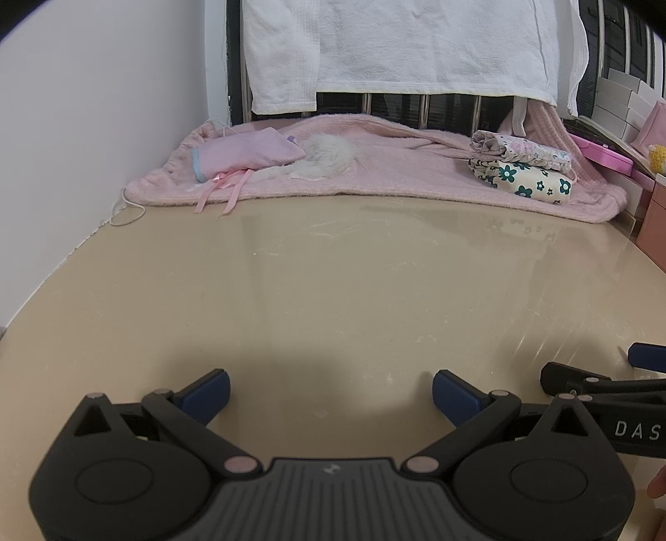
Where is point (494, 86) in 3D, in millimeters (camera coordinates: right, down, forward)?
(318, -424, 438)

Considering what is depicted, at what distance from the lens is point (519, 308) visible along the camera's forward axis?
0.208 m

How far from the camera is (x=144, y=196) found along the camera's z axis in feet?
1.220

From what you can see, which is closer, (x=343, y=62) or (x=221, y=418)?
(x=221, y=418)

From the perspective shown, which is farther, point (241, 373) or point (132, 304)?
point (132, 304)

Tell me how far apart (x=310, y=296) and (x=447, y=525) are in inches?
7.25

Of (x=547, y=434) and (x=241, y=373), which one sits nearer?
(x=547, y=434)

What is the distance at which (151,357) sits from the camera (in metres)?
0.168

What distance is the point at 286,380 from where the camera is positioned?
0.160 m

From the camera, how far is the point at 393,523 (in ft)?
0.143

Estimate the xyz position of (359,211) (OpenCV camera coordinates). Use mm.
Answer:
(29, -100, 333)

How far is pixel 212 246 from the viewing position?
275mm

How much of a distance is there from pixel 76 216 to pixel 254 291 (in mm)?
292

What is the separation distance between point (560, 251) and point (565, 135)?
0.388 metres

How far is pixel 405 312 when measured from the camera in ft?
0.669

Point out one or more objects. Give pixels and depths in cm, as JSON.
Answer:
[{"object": "pink blanket", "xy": [396, 175], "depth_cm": 40.2}, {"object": "bare beige tabletop", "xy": [333, 283], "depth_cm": 22.9}, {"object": "unfolded pink garment", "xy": [246, 156], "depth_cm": 40.3}]

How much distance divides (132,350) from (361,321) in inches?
6.01

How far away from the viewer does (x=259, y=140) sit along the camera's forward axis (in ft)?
1.379
